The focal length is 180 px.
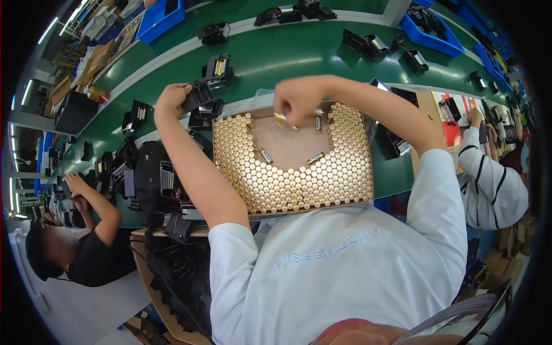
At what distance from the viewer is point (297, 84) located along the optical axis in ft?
0.961

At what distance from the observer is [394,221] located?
0.248 metres

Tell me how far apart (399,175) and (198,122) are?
600 millimetres

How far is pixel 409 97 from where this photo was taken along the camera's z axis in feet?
1.238

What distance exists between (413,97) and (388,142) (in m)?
0.202

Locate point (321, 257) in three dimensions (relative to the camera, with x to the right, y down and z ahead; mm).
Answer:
(73, 122, 237)

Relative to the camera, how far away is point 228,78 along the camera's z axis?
46.5cm

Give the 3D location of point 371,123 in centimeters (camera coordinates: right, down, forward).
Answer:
(26.0, -13.9, 39.8)

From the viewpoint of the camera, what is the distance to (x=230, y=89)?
513 millimetres

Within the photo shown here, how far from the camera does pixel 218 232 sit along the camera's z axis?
0.280 meters

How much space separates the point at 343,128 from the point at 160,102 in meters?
0.421

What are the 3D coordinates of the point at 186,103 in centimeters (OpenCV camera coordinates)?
(-22.4, -18.8, 39.0)

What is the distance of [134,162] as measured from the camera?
0.487 m

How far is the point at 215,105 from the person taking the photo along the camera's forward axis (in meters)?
0.447

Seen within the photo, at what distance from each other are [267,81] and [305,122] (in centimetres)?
19.2

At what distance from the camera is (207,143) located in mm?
464
